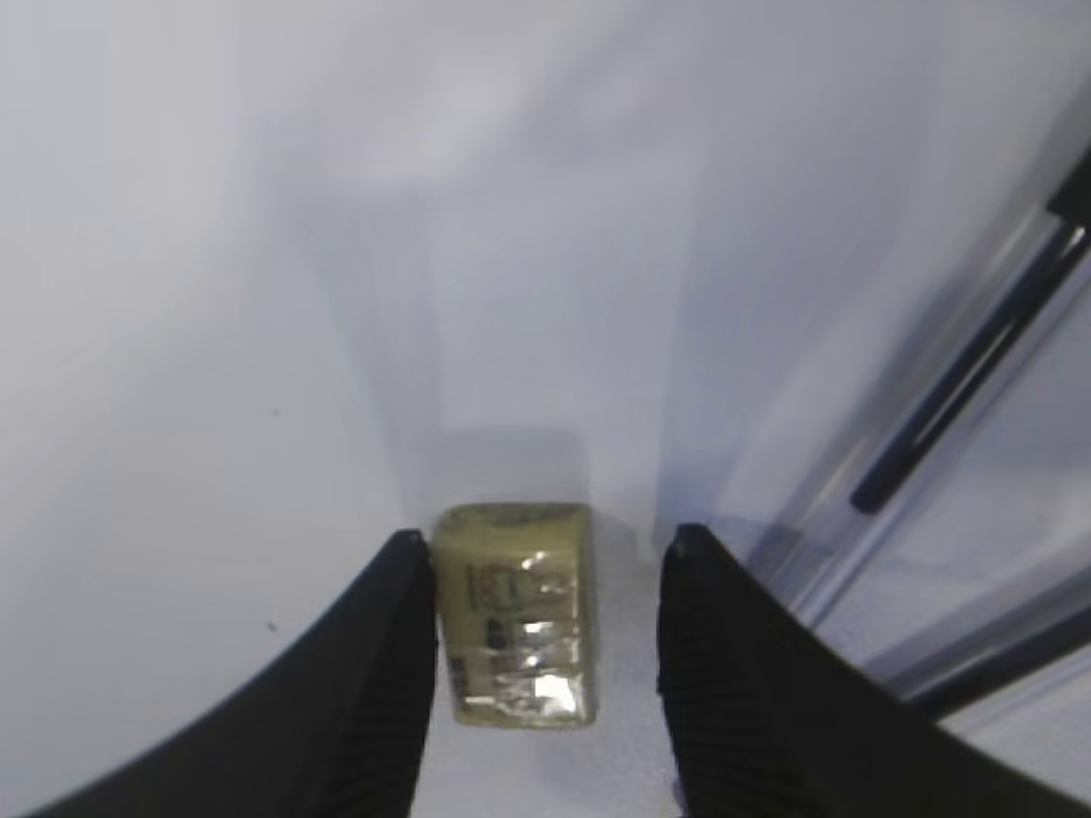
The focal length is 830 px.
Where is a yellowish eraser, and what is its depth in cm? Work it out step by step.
Pixel: (513, 617)
Edges: (510, 504), (517, 729)
Apparent size = √((517 − 510)² + (729 − 504)²) = 225 px
True size ≈ 3.3 cm
Depth = focal length × true size ÷ apparent size = 830 × 3.3 ÷ 225 = 12.2 cm
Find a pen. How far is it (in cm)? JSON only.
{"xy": [964, 385], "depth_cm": 11.1}
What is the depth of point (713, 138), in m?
0.10
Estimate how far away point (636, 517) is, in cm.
12.5
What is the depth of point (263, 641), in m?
0.14
